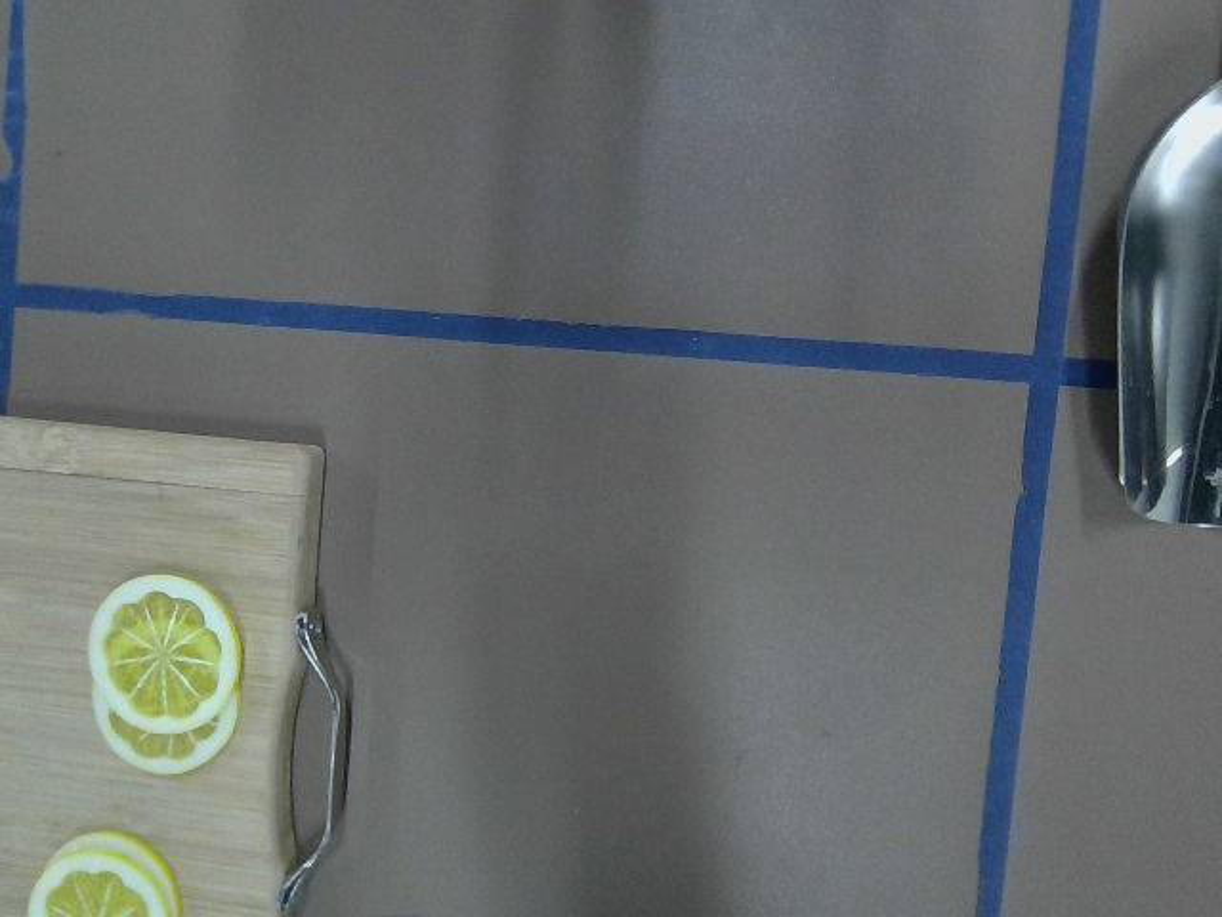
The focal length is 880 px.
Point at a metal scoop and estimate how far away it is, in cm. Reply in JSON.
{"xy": [1173, 365], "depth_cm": 29.1}
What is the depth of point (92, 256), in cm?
34.9
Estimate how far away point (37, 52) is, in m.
0.349
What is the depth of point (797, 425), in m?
0.321
